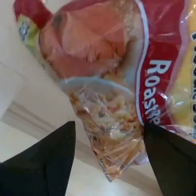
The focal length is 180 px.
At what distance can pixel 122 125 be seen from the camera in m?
0.10

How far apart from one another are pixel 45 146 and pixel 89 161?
0.10 metres

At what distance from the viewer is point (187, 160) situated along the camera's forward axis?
6.5cm

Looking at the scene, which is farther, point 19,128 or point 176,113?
point 19,128

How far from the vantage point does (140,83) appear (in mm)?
86

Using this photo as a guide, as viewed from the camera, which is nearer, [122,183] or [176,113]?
[176,113]

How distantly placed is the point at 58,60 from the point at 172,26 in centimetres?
5.2

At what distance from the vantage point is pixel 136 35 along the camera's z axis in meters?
0.07

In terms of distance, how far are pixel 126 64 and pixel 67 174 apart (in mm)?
60

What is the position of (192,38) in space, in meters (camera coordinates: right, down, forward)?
(0.043, -0.027, 0.080)

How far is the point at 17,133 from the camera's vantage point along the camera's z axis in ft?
0.44

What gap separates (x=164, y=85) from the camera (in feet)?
0.29

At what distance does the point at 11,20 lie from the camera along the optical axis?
9.9 cm

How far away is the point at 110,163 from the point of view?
0.11 m

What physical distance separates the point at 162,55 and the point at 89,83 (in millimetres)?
36

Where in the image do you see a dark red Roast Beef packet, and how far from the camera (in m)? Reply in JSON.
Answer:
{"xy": [157, 82], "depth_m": 0.087}

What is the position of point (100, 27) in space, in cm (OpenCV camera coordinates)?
(0.1, -2.9, 7.3)

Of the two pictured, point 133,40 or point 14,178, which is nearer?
point 14,178
